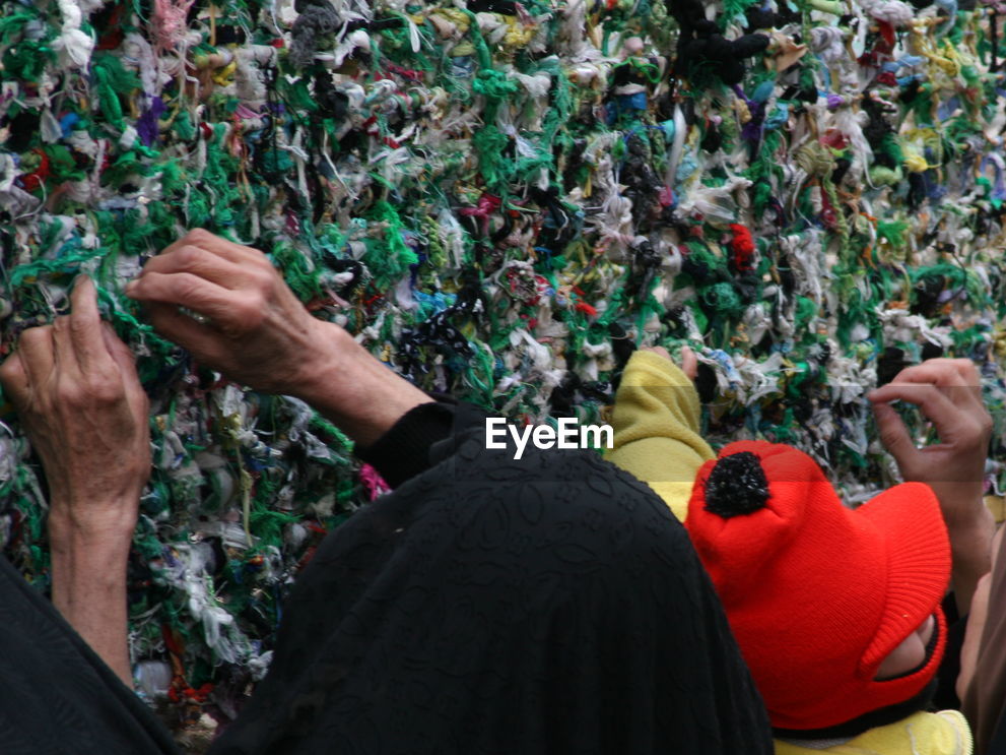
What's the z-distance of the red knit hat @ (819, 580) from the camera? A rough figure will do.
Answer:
The depth is 1.4 meters.
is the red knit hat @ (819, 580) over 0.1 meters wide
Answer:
yes
